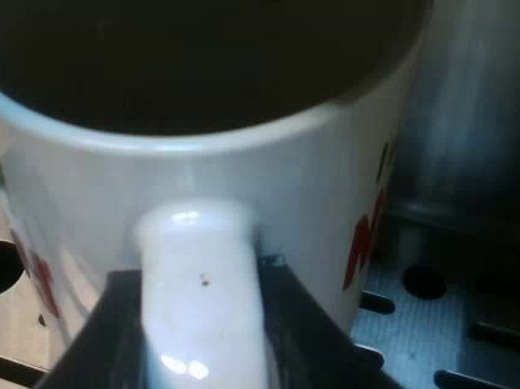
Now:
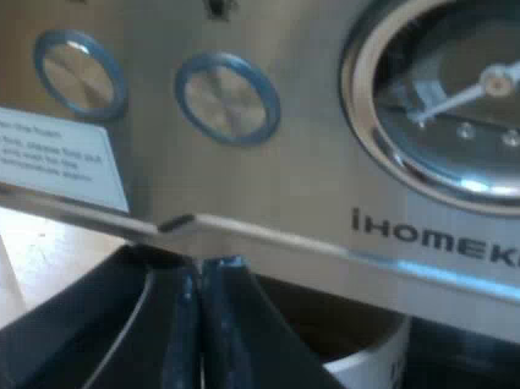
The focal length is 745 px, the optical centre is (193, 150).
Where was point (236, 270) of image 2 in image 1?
on the gripper
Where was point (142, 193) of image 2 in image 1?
out of view
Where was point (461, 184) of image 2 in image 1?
out of view
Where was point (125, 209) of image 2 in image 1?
out of view
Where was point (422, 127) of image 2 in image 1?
out of view
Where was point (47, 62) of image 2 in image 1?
out of view
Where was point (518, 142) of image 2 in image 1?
out of view
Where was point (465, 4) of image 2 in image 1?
out of view
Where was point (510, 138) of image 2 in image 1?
out of view
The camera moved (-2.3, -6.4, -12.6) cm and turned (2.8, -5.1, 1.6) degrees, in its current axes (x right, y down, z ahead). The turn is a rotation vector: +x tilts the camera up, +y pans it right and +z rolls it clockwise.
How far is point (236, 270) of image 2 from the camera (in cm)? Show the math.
Match in image 1: it moves with the camera, so can't triangulate
Depth by eye ≈ 11.1 cm
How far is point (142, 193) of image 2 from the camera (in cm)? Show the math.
Match in image 1: out of view, so can't triangulate
Depth by eye ≈ 16.1 cm
